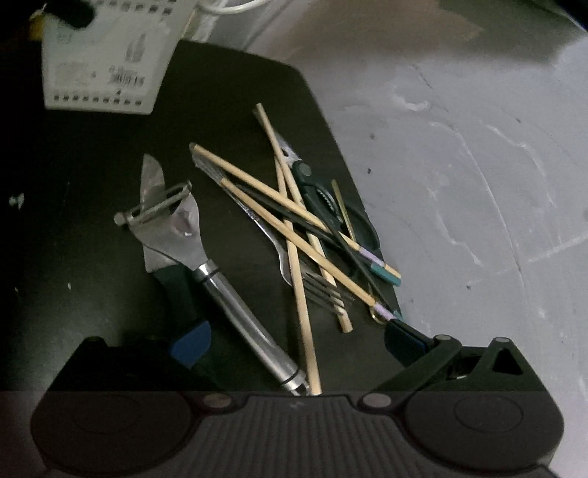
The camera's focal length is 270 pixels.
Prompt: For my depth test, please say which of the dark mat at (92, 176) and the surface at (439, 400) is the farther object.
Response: dark mat at (92, 176)

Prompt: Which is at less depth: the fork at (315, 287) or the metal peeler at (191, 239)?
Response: metal peeler

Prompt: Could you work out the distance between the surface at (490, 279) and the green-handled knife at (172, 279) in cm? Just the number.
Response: 25.8

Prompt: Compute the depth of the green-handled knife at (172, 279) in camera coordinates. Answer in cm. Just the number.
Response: 15.6

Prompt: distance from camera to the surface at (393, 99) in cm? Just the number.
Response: 25.3

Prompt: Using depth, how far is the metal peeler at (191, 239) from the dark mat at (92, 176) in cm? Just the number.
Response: 9.0

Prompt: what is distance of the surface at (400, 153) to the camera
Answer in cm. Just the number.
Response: 26.1

